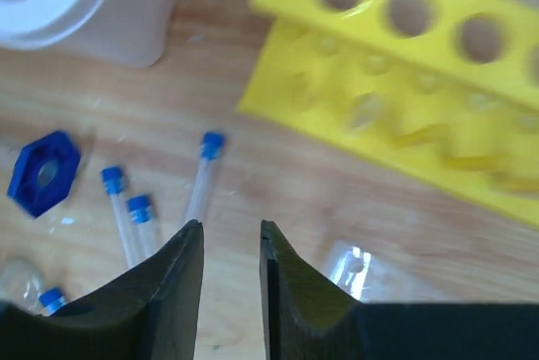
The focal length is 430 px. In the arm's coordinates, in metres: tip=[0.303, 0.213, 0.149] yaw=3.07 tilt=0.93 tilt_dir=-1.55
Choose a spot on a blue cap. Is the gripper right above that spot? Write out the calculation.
Blue cap: at (213, 138)
Going straight down, the gripper lands at: (262, 218)
Offset right in the image ≈ -0.032 m
Offset up in the image ≈ 0.051 m
Image right, in the arm's axes = (cos(yaw), sin(yaw)) = (cos(3.07), sin(3.07)) = (-0.997, 0.072)
Image up, in the arm's axes = (-sin(yaw), cos(yaw)) = (-0.072, -0.997)
Move = offset right × image right + offset up × image up = -0.032 × (-0.997, 0.072) + 0.051 × (-0.072, -0.997) = (0.028, -0.053) m
Target = tip + move = (0.303, 0.213) + (0.028, -0.053) = (0.331, 0.160) m
Length of the move = √(0.028² + (-0.053)²) = 0.060 m
Lined up (within 0.02 m)? 0.060 ≥ 0.02, so no
